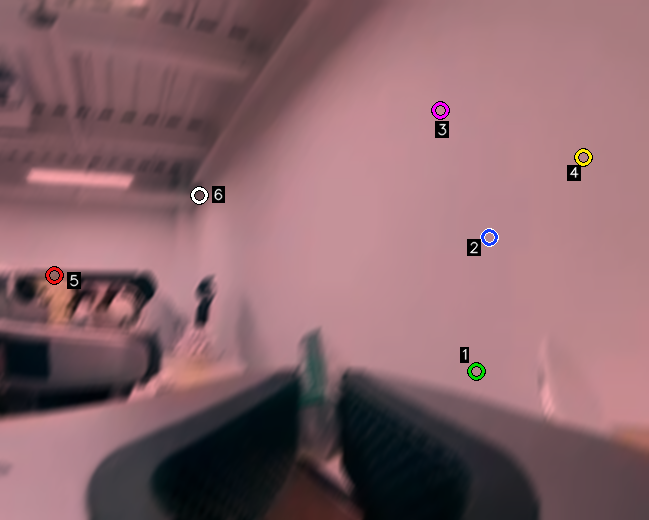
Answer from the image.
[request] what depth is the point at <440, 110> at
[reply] ~37.5 inches
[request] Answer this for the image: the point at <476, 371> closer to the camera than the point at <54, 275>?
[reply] Yes
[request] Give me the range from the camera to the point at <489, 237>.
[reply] ~34.2 inches
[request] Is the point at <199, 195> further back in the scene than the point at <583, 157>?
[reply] Yes
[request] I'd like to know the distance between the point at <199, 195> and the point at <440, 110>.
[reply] ~123.9 inches
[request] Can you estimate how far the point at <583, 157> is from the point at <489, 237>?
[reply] ~12.6 inches
